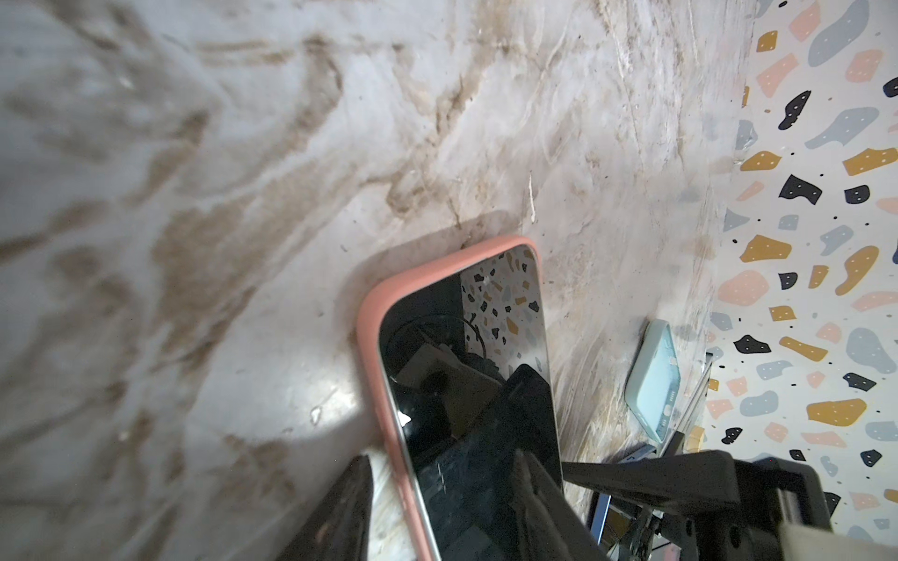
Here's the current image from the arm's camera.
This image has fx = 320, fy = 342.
Q1. Relative to the gripper's current aim, how far over and up or down is the salmon-pink phone case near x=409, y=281?
A1. 0.8 cm to the left, 5.1 cm up

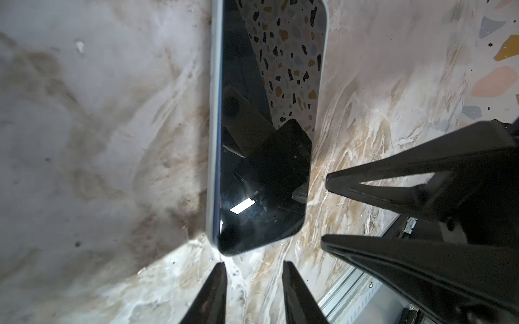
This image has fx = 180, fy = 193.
Q2. Relative to the gripper's current aim, how far over and up or down is the phone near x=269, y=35?
A2. 0.9 cm to the right, 10.4 cm up

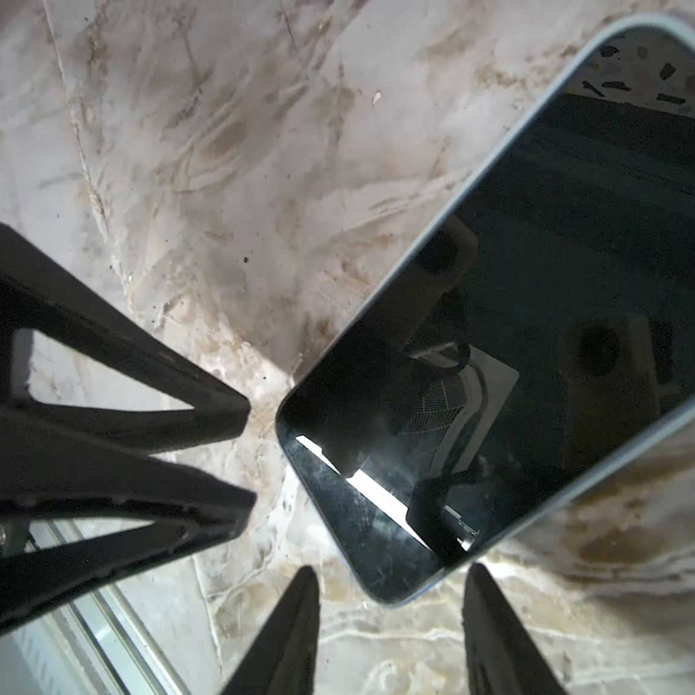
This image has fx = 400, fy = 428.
Q3. Relative to the gripper's current aim, how far over and up or down is the phone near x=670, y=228?
A3. 6.4 cm to the right, 7.1 cm up

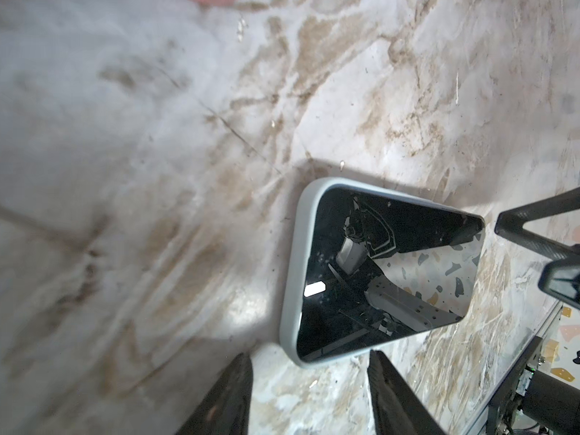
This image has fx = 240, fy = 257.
Q4. Relative to the gripper's current aim, how far over and up or down is the phone?
A4. 3.8 cm to the right, 2.6 cm up

